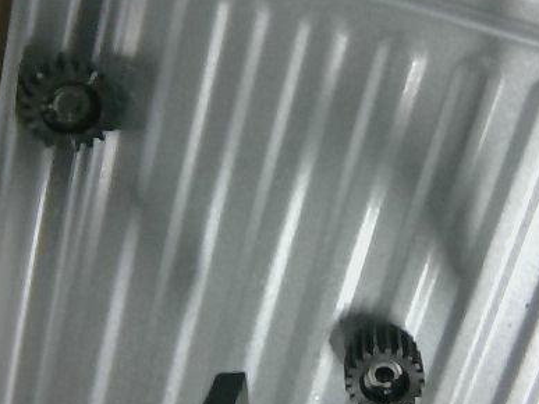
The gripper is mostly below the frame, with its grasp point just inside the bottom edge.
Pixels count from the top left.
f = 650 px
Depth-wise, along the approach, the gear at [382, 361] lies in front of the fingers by thirteen millimetres.
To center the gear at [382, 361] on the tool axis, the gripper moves two millimetres left and four millimetres up.
